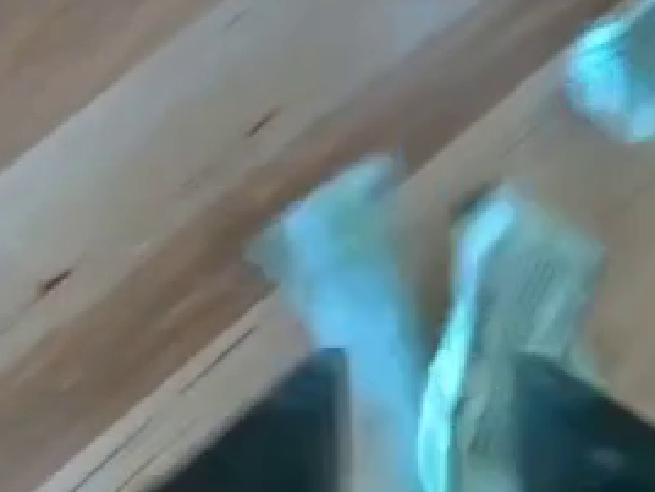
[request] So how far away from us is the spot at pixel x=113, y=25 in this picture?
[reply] Estimated at 5.2in.
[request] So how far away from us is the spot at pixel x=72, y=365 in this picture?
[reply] Estimated at 5.4in.
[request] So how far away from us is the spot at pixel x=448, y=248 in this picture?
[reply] Estimated at 5.7in.
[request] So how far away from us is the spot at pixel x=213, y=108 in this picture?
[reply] Estimated at 5.4in.
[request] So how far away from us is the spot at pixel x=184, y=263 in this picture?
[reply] Estimated at 5.4in.
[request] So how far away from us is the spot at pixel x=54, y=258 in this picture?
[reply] Estimated at 5.3in.
